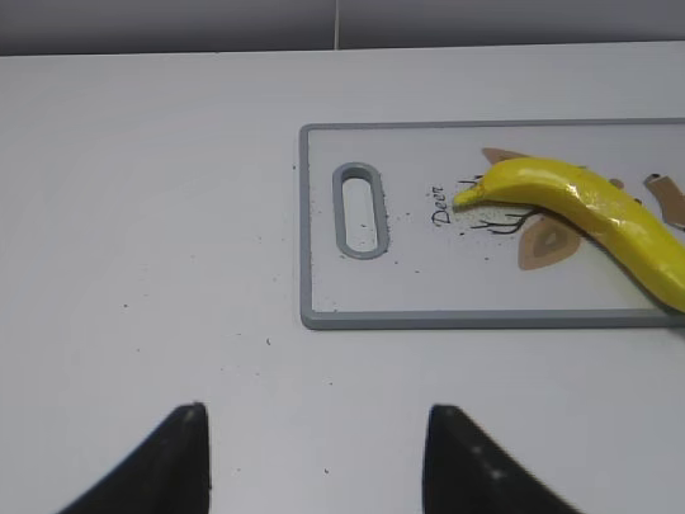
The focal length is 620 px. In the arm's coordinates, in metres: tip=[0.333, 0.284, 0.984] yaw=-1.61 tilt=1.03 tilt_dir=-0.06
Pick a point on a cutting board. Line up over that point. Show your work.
Cutting board: pixel (391, 259)
Spot straight below the gripper: below the image
Offset right in the image ≈ 0.066 m
Offset up in the image ≈ 0.253 m
Image right, in the arm's axes = (cos(yaw), sin(yaw)) = (cos(-1.61), sin(-1.61)) = (-0.039, -0.999)
Image up, in the arm's axes = (-sin(yaw), cos(yaw)) = (0.999, -0.039)
Move = offset right × image right + offset up × image up = 0.066 × (-0.039, -0.999) + 0.253 × (0.999, -0.039) = (0.250, -0.076) m
New position = tip + move = (0.333, 0.284) + (0.250, -0.076) = (0.583, 0.208) m
Distance to move = √(0.250² + (-0.076)²) = 0.261 m
Lined up already (within 0.02 m)? 0.261 ≥ 0.02, so no
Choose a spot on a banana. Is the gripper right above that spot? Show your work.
Banana: pixel (560, 187)
Spot straight below the gripper: below the image
Offset right in the image ≈ 0.189 m
Offset up in the image ≈ 0.299 m
Image right, in the arm's axes = (cos(yaw), sin(yaw)) = (cos(-1.61), sin(-1.61)) = (-0.039, -0.999)
Image up, in the arm's axes = (-sin(yaw), cos(yaw)) = (0.999, -0.039)
Move = offset right × image right + offset up × image up = 0.189 × (-0.039, -0.999) + 0.299 × (0.999, -0.039) = (0.291, -0.200) m
New position = tip + move = (0.333, 0.284) + (0.291, -0.200) = (0.624, 0.084) m
Distance to move = √(0.291² + (-0.200)²) = 0.353 m
Lined up (within 0.02 m)? 0.353 ≥ 0.02, so no
